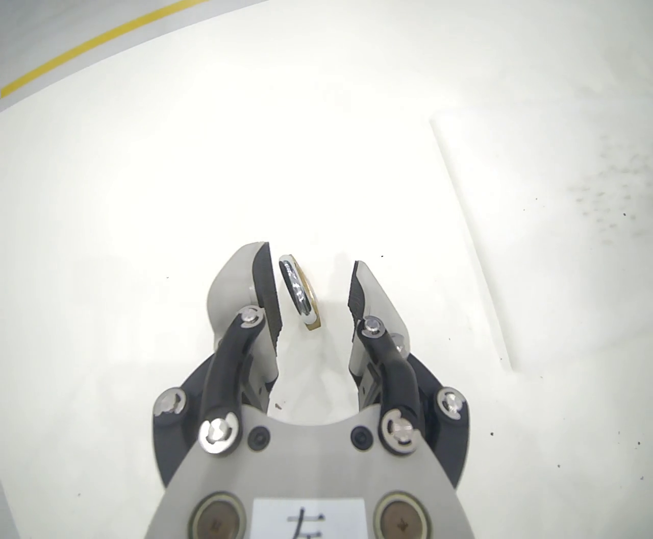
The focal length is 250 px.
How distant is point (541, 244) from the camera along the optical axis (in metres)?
0.17

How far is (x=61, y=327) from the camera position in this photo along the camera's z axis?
17.5 cm

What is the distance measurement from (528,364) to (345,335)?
0.13 m

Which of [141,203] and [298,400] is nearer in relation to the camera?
[298,400]

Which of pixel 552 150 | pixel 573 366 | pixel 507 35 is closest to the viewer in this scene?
pixel 573 366

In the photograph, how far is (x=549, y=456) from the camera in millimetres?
151

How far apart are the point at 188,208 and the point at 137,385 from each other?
0.443ft

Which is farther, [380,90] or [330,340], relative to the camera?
[380,90]

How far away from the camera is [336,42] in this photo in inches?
8.31

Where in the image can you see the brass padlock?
[300, 295]

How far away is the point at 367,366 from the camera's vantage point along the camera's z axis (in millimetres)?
88

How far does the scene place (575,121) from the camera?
18.9 cm

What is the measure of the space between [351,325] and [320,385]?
46 mm

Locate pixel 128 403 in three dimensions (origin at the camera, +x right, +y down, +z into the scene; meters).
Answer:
(-0.135, 0.096, 0.165)

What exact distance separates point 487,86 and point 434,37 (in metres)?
0.07

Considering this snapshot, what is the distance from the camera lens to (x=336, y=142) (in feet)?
0.63

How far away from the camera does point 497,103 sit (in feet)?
0.64

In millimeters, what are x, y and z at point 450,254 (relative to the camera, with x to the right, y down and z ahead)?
(97, -11, 175)
